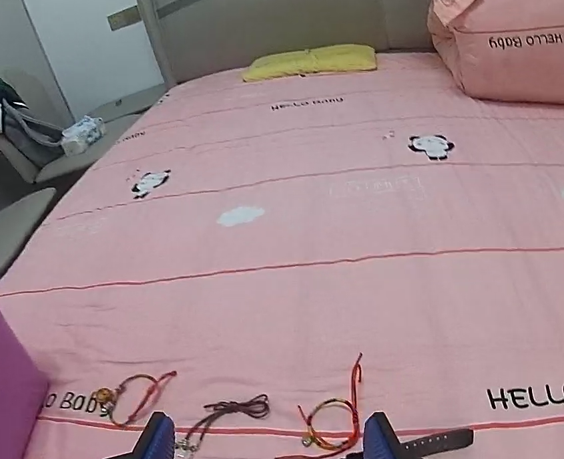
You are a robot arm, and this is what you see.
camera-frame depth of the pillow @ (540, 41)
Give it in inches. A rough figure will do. Roughly 31in
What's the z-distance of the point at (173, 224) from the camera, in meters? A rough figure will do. Roughly 0.70m
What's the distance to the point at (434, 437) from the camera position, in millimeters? Roughly 293mm
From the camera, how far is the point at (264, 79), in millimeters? Roughly 1417mm
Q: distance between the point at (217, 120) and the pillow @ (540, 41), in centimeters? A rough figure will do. Roughly 88cm
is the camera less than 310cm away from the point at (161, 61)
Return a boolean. True
